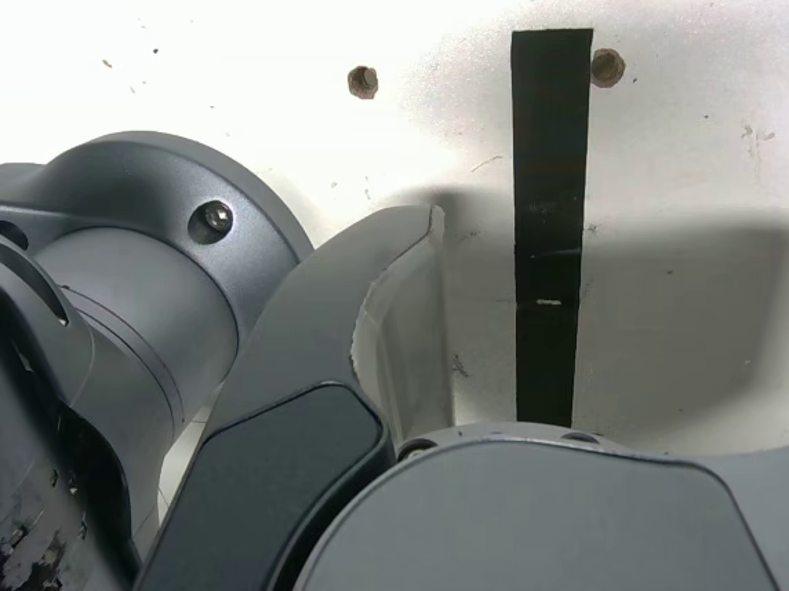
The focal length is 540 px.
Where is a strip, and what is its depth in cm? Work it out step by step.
Location: (549, 218)
Opposite edges: (515, 225), (582, 228)
Apparent size = √((582 − 515)² + (228 − 225)²) = 67 px
True size ≈ 2.0 cm
Depth = focal length × true size / apparent size = 540 × 2.0 / 67 = 16.1 cm
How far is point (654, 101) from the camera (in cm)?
13.8
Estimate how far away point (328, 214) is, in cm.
17.0
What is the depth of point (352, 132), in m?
0.156
